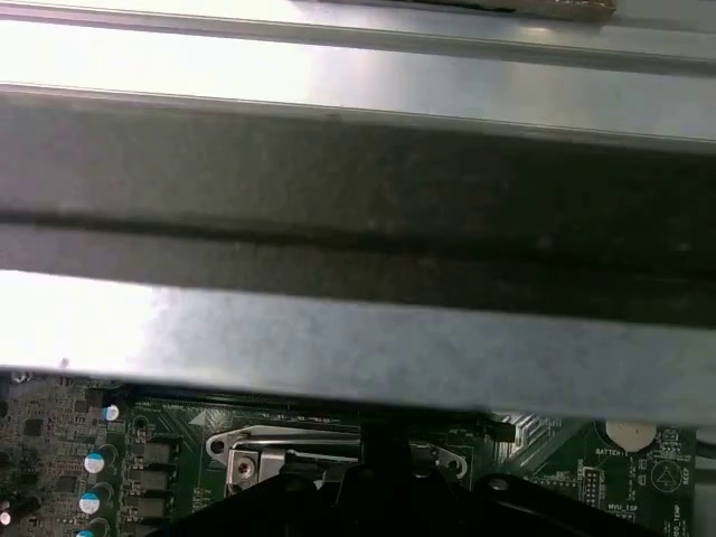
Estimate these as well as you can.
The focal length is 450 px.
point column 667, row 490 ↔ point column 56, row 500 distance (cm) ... 24
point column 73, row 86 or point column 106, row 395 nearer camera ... point column 106, row 395
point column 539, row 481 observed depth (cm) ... 17
